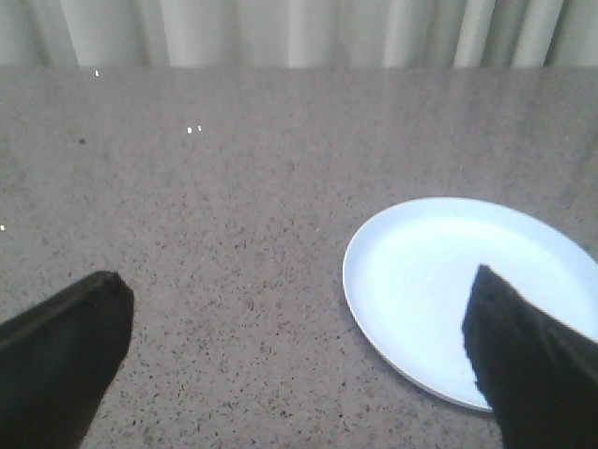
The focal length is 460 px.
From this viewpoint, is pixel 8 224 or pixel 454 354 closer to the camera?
pixel 454 354

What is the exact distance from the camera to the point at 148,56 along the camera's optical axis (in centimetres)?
67.3

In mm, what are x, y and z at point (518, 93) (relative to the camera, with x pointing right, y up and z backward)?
(278, 166, -579)

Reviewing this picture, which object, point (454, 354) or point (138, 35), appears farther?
point (138, 35)

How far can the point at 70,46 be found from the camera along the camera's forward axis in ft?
2.122

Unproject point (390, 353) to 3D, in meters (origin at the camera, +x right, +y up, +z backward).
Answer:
(0.059, -0.083, -0.302)

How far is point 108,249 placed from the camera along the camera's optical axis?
1.242ft

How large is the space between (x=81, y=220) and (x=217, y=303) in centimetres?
16.0

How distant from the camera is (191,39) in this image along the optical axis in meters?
0.630

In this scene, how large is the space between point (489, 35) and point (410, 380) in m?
0.543

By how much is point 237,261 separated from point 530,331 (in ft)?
0.987

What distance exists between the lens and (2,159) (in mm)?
479

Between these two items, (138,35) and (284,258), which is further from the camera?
(138,35)

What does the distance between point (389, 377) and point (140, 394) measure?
0.153 metres

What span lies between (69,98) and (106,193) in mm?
228

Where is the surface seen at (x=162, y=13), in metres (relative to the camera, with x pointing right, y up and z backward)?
(-0.184, 0.285, -0.616)

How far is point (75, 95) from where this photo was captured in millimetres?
587

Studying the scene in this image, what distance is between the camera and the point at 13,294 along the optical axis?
345 millimetres

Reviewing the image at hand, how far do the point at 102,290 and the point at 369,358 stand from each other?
24.3 centimetres

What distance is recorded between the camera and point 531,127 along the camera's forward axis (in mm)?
517

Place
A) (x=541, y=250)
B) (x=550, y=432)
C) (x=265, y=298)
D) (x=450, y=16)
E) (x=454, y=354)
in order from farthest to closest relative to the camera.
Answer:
1. (x=450, y=16)
2. (x=541, y=250)
3. (x=265, y=298)
4. (x=454, y=354)
5. (x=550, y=432)

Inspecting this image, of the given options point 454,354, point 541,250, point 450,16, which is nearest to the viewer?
point 454,354

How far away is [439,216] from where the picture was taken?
0.392m
